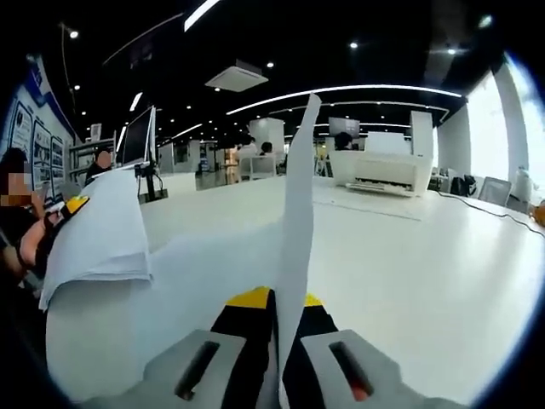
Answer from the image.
Find the distance between the surface at (174, 311) and the camera. In inches, please. -> 4.5 inches.
Say whether the surface at (232, 271) sits closer to the lens than the surface at (200, 150) does. -> Yep.
Looking at this photo, what's the depth of the surface at (332, 291), in inches? -> 5.6 inches.
Looking at this photo, what's the depth of the surface at (239, 62), in inches? -> 89.7 inches.
Report the depth value at the surface at (341, 230). In inches, please. -> 10.8 inches.
The surface at (332, 291) and the surface at (174, 311): distance, in inches? -> 5.4 inches.
From where this photo was taken, how far away is the surface at (359, 153), in inches? -> 23.7 inches.
What's the spatial distance between the surface at (359, 153) and the surface at (200, 150), in inches? -> 188.1 inches.
